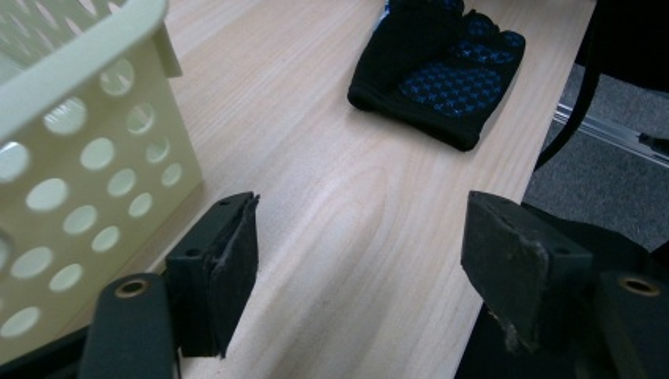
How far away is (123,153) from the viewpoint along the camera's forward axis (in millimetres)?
99

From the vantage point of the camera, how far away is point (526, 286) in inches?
2.76

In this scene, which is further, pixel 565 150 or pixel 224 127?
pixel 565 150

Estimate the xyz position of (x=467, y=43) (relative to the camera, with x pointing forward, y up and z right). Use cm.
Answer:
(20.3, 8.7, 7.9)

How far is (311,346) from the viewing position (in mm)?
120

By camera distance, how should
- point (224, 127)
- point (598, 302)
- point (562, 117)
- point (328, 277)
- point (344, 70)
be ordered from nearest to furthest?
point (598, 302) → point (328, 277) → point (224, 127) → point (344, 70) → point (562, 117)

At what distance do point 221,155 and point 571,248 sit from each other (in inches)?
5.43

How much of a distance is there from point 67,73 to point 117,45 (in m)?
0.011

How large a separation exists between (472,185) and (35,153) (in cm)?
15.6

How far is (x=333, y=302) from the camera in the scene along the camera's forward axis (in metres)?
0.129

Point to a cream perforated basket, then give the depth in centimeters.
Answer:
[81,158], 8.7 centimeters

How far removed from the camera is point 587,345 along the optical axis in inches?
2.44

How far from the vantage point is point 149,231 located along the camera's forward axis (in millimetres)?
131

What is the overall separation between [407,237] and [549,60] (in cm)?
15.8

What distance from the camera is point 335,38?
0.209 metres

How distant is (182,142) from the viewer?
12.2 centimetres

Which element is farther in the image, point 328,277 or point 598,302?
point 328,277

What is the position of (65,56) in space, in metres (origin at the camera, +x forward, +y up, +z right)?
(0.068, 0.027, -0.054)

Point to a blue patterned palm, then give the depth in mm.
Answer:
(437, 75), 183 mm
